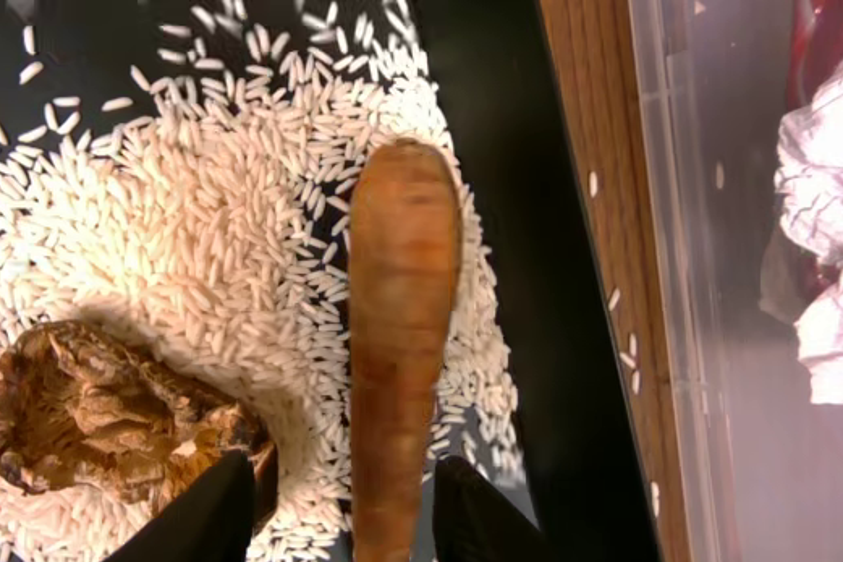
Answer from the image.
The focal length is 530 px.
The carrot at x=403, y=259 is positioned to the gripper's right.
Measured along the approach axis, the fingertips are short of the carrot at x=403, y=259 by 37 millimetres.
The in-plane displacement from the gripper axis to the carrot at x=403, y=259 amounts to 14 millimetres to the right and 28 millimetres up.
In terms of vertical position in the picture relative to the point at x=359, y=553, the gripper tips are further up.
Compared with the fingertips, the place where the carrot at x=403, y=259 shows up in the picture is higher.
